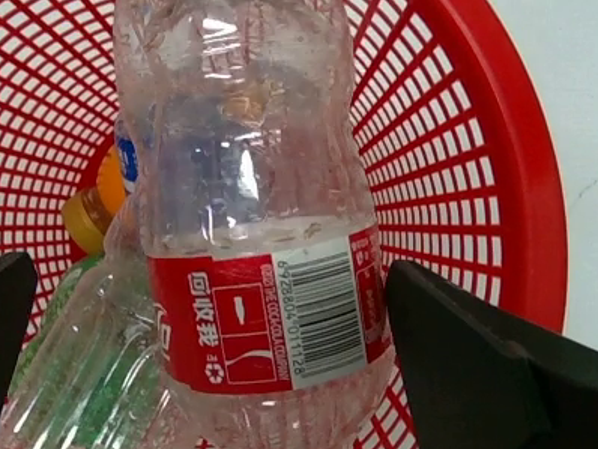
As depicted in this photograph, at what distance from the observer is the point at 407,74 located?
0.672 ft

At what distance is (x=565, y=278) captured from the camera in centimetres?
16.2

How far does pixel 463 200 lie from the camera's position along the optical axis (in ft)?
0.648

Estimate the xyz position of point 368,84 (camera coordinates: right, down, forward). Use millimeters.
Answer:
(27, -56, 236)

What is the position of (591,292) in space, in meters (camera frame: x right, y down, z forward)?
(0.176, 0.041, 0.377)

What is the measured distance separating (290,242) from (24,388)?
0.109m

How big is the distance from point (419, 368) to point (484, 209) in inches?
2.70

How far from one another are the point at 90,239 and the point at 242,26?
0.753 ft

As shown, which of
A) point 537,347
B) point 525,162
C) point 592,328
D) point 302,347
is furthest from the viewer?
point 592,328

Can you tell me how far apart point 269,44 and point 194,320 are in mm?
66

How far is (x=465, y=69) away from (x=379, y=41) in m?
0.049

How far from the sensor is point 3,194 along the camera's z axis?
29.2 centimetres

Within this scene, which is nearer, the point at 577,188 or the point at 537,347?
the point at 537,347

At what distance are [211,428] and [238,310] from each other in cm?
3.1

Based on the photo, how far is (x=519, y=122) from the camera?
16.3 cm

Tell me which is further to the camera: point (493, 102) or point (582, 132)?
point (582, 132)

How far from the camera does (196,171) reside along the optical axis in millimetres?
130

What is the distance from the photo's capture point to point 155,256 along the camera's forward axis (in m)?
0.133

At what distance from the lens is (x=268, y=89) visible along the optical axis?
0.442 ft

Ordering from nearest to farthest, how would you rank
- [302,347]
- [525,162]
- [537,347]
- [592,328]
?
1. [537,347]
2. [302,347]
3. [525,162]
4. [592,328]

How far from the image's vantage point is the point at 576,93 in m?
0.377

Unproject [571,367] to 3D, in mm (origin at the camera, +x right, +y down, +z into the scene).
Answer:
(36, 19, 84)

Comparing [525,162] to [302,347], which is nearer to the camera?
[302,347]
